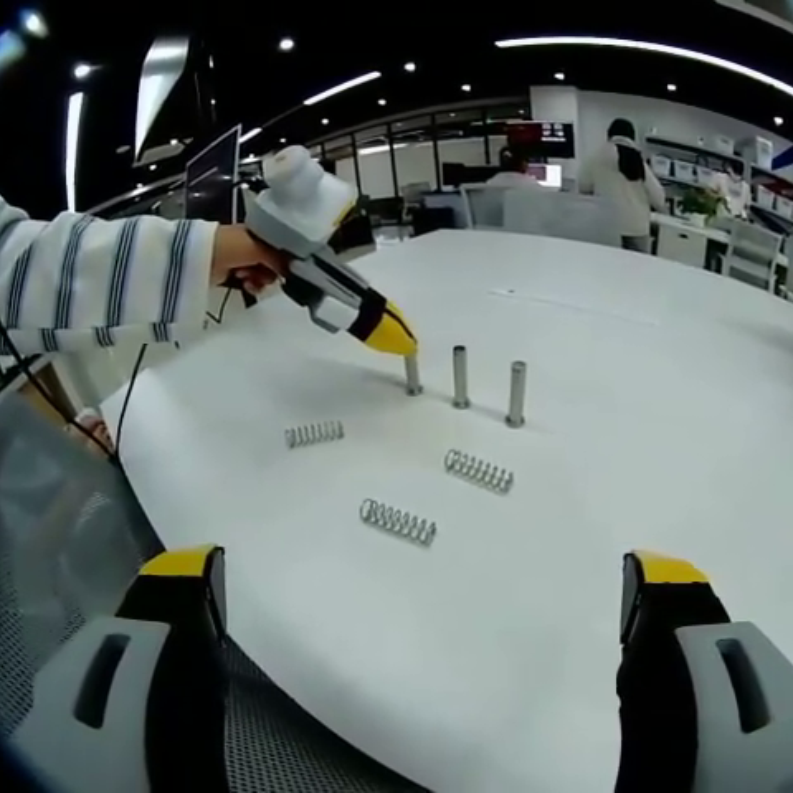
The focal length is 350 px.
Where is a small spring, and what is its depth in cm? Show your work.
Position in the image: (460, 463)
Opposite edges: (444, 458), (512, 485)
Span in the image = √((512 − 444)² + (485 − 458)²) = 73 px
Actual span ≈ 5.5 cm
Distance from the camera = focal length × actual span / span in the image = 350 × 5.5 / 73 = 26.4 cm
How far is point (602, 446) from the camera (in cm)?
26.1
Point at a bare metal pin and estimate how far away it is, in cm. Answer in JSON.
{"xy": [460, 403], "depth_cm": 32.1}
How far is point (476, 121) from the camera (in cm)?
412.5
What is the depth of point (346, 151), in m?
4.801
